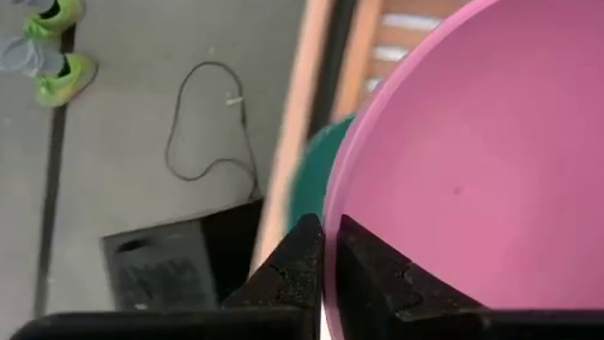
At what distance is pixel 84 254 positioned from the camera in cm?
146.2

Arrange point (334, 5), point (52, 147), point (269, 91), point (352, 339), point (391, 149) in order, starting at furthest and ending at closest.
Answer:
point (52, 147) > point (269, 91) > point (334, 5) > point (391, 149) > point (352, 339)

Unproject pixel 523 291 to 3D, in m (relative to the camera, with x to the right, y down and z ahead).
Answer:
(0.083, 0.046, 0.147)

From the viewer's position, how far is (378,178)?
12.2cm

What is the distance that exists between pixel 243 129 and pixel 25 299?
1216mm

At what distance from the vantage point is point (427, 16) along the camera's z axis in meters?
0.31

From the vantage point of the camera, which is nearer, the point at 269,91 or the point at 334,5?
the point at 334,5

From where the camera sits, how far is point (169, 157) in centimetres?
132.8

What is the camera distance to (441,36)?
0.09 m

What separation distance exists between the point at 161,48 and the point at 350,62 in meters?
1.18

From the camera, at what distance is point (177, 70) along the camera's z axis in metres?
1.30

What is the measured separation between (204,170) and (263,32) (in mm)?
485

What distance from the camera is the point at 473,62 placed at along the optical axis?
0.12 metres

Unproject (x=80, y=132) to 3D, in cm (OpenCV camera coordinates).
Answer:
(-84.3, -14.4, 144.6)

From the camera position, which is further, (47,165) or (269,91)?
(47,165)

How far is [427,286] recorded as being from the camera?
6.6 cm

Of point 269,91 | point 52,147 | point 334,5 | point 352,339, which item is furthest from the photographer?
point 52,147

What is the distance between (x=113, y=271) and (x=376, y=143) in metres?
0.78

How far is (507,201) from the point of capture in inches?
5.63

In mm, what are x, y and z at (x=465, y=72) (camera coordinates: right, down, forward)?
(49, -29, 117)

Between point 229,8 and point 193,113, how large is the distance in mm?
358

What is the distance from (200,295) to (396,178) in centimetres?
64.7

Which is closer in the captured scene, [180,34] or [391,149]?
[391,149]
